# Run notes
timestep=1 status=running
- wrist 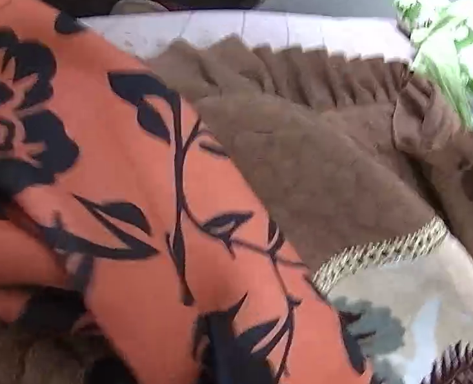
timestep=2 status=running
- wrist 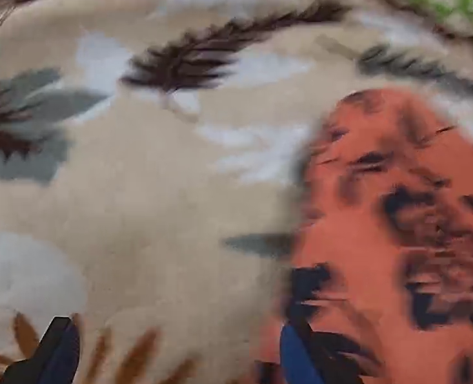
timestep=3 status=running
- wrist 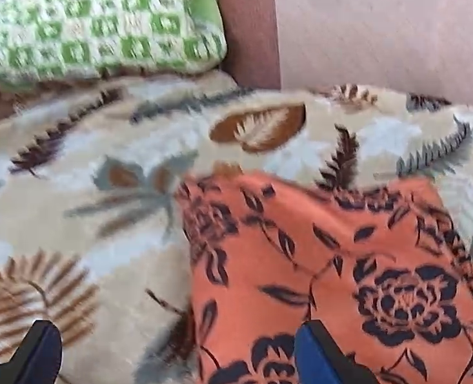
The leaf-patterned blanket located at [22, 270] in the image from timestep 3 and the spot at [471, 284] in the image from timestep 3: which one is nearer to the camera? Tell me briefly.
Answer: It looks like the spot at [471, 284] in the image from timestep 3 is nearer.
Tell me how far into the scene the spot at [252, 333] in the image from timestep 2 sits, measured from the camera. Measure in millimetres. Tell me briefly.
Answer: Estimated at 156 mm.
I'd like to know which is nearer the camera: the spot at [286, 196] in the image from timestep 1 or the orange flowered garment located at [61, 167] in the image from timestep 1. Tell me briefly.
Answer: The orange flowered garment located at [61, 167] in the image from timestep 1 sits closer.
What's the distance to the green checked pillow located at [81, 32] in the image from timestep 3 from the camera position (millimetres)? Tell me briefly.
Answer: Maybe 556 mm.
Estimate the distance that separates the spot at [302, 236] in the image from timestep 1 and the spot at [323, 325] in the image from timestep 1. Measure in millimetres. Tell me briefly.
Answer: Looks like 71 mm.
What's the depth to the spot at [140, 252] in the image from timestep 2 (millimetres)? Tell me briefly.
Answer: Its depth is about 175 mm.
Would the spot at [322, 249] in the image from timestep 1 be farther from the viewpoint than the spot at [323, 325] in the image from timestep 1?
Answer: yes
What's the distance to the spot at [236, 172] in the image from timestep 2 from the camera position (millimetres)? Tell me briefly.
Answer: Roughly 213 mm.
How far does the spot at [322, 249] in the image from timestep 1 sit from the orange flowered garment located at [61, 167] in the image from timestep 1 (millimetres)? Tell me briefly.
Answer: Straight line: 137 mm.
